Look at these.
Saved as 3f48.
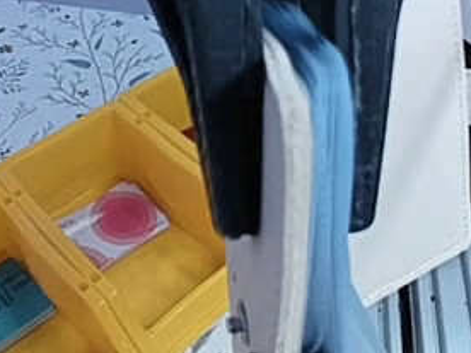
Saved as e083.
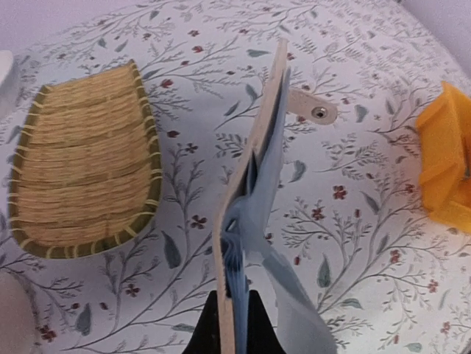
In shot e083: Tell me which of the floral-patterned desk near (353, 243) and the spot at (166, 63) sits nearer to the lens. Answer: The floral-patterned desk near (353, 243)
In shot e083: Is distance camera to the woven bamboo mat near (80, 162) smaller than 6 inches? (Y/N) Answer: N
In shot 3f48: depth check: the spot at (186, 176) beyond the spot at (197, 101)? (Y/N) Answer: Y
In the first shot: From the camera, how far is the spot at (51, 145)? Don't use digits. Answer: Seventeen inches
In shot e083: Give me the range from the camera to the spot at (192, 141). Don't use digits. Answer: Ten inches
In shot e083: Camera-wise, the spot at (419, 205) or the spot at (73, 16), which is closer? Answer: The spot at (419, 205)
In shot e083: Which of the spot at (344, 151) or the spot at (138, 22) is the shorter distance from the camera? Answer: The spot at (344, 151)
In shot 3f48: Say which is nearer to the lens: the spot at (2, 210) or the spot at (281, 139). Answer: The spot at (281, 139)
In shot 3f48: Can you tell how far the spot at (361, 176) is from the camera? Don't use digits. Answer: Three inches
